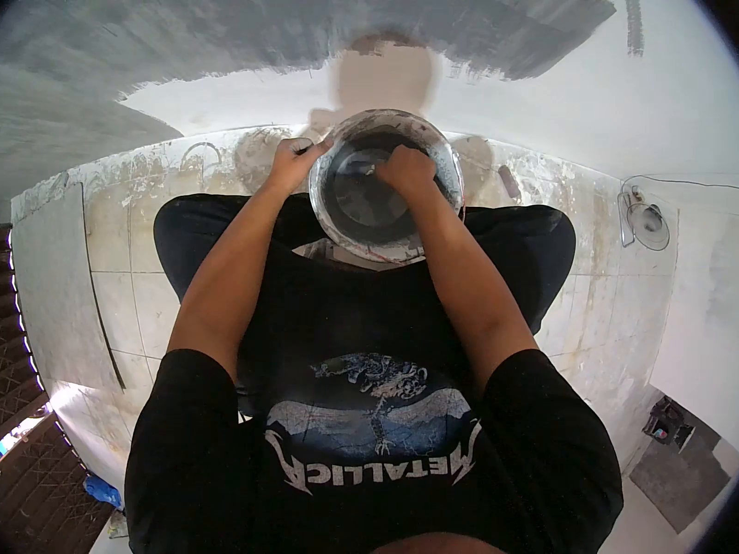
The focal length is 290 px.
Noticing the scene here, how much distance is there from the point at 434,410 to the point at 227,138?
1.054 m

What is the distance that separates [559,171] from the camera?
3.217ft

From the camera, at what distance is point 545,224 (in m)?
0.430

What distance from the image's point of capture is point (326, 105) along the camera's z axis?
2.441 feet

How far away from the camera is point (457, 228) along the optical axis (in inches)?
15.41

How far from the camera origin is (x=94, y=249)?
0.839m

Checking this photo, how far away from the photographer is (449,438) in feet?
0.750

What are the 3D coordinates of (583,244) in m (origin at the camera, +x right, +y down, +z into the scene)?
(1.003, -0.146, 1.042)

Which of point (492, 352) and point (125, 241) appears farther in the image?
point (125, 241)

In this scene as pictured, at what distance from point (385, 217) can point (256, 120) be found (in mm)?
604

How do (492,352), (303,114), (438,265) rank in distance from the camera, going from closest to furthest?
(492,352) < (438,265) < (303,114)

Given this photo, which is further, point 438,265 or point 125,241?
point 125,241

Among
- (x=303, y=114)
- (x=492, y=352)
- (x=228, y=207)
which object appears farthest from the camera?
(x=303, y=114)

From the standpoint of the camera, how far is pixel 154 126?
0.683 metres

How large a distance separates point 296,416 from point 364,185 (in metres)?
0.561

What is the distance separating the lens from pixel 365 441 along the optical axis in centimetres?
24.1

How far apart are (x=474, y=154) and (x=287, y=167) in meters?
0.790

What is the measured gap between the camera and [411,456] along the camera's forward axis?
0.217 meters

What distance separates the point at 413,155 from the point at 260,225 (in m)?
0.276

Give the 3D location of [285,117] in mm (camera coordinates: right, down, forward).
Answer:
(-277, -535, 814)

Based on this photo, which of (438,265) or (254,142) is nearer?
(438,265)

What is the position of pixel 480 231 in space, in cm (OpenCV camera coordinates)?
(21.1, -8.6, 50.8)

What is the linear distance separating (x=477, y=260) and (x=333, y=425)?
0.910 ft
